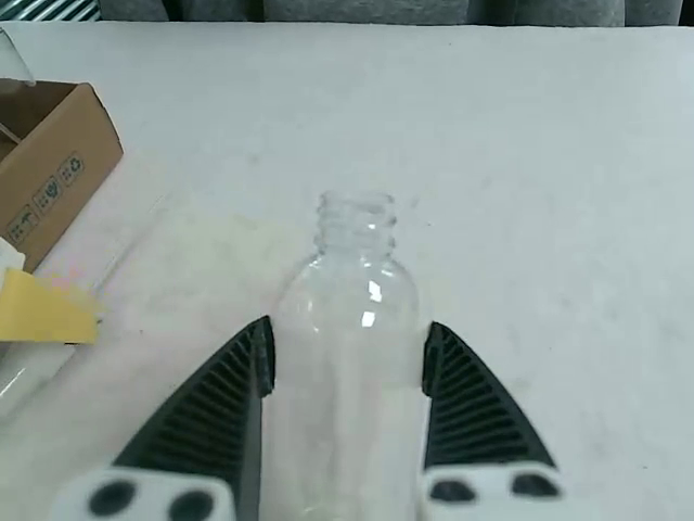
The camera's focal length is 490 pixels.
[request] Range to the point at (472, 432)?
[reply] 9.0 cm
[request] Depth to the point at (20, 40), please.
[reply] 41.9 cm
[request] In three-dimensional space, how far apart are the point at (20, 40) and the point at (641, 330)?
[reply] 51.3 cm
[request] which of the point at (641, 330) and the point at (447, 173) does the camera see from farther away
[reply] The point at (447, 173)
